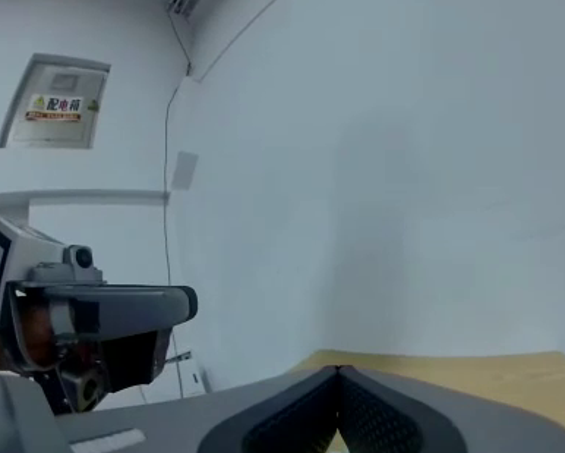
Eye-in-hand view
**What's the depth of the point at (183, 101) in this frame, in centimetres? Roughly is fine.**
117

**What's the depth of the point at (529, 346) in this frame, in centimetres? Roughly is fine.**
21

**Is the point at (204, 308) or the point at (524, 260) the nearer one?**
point at (524, 260)

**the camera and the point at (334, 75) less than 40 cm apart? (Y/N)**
N

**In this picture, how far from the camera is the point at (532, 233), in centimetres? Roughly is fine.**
24

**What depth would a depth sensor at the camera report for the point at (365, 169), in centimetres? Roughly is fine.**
49

